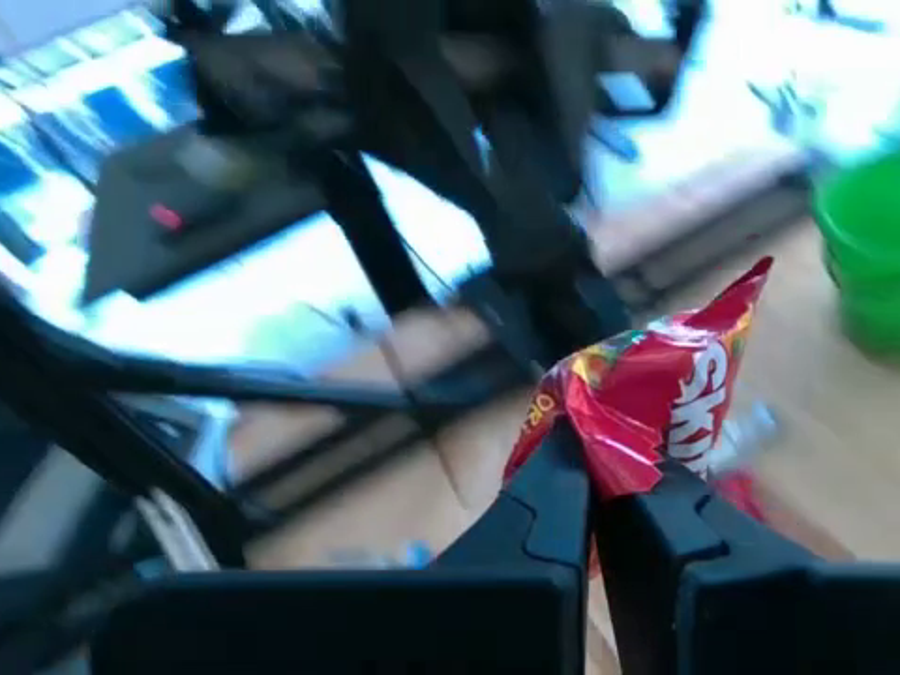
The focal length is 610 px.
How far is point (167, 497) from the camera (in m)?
0.47
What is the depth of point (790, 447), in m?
0.49
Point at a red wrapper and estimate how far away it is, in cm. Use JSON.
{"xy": [642, 387], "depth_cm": 9.6}
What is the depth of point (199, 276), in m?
0.85
